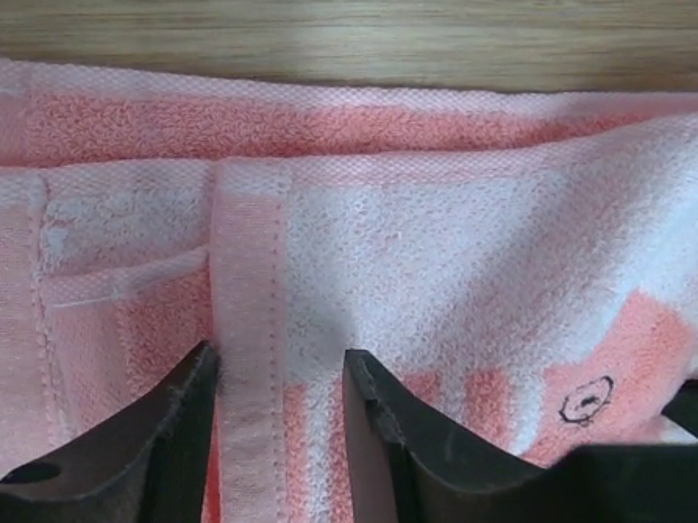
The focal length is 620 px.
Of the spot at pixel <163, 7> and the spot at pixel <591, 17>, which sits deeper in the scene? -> The spot at pixel <591, 17>.
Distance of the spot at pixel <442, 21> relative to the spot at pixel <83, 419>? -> 12.9cm.
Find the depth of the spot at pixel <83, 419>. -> 14.6cm.
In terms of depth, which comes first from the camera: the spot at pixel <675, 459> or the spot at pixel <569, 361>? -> The spot at pixel <675, 459>.
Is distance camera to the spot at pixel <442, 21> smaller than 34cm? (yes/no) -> Yes.
